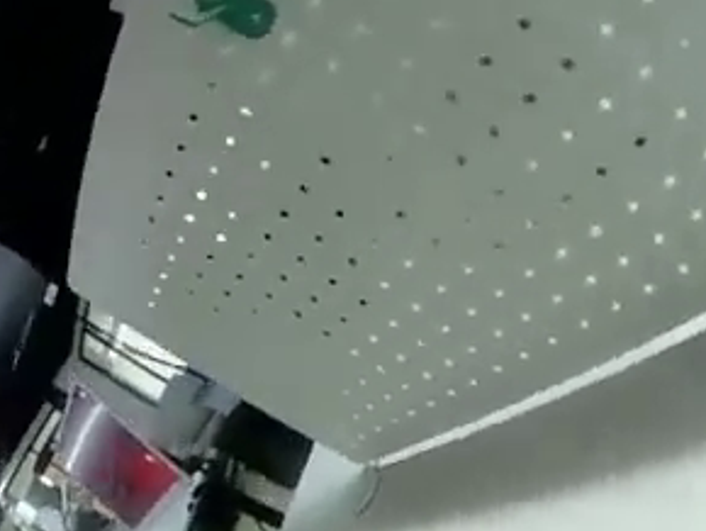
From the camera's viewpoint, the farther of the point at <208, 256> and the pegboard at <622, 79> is the point at <208, 256>.
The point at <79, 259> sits 42.0 cm from the camera.
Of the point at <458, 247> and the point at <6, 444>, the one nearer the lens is the point at <458, 247>.
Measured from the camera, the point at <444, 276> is 31.4 cm away.
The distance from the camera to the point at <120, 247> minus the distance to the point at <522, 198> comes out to 12.8 cm.
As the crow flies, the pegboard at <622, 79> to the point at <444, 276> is 16.1 cm.
